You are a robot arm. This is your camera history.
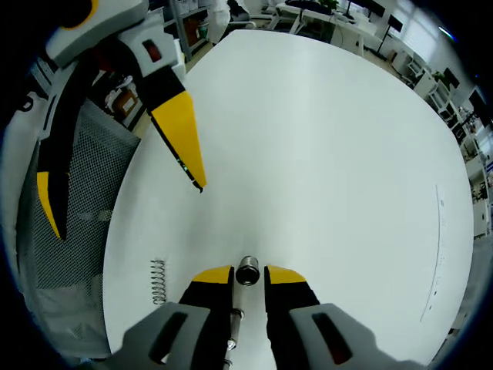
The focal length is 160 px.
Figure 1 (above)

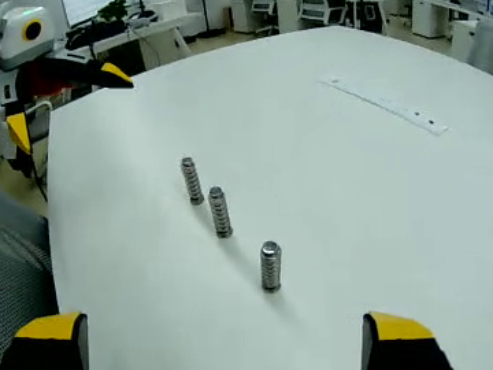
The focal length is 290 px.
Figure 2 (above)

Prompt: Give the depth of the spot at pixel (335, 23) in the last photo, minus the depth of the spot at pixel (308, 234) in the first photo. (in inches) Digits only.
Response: 120.6

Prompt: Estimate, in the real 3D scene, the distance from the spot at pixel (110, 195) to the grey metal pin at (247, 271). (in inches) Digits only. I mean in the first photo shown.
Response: 9.4

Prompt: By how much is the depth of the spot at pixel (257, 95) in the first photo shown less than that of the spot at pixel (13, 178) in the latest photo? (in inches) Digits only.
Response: 64.1

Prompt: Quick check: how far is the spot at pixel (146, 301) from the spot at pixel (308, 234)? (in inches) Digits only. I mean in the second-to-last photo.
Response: 8.2

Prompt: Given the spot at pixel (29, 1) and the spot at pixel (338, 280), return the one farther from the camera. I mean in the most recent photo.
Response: spot at pixel (29, 1)

